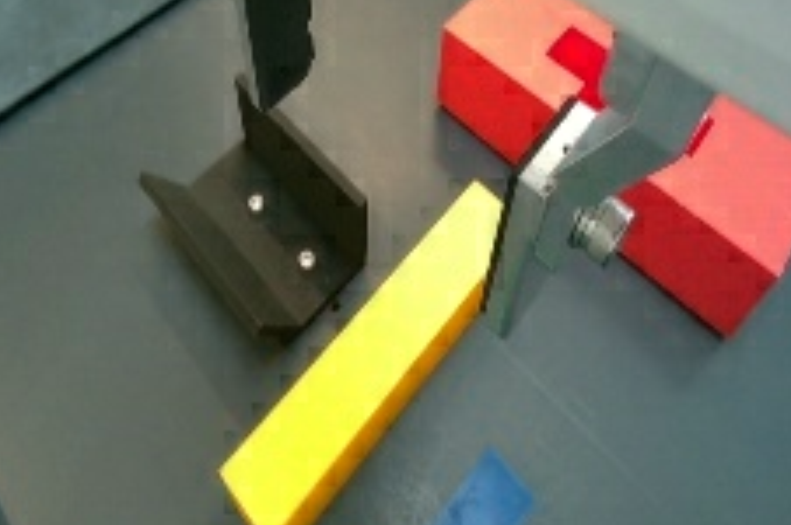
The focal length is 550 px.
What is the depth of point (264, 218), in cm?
36.6
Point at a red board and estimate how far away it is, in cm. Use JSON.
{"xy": [715, 225], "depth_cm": 30.2}
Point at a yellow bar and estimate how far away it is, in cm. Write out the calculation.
Pixel: (330, 418)
Endpoints: (335, 340), (409, 398)
Apparent size = sqrt((409 - 335)**2 + (398 - 340)**2) = 94 px
Actual size ~ 4.9 cm
Depth = focal length * actual size / apparent size = 550 * 4.9 / 94 = 28.7 cm
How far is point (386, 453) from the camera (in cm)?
30.4
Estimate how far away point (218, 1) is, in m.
0.479
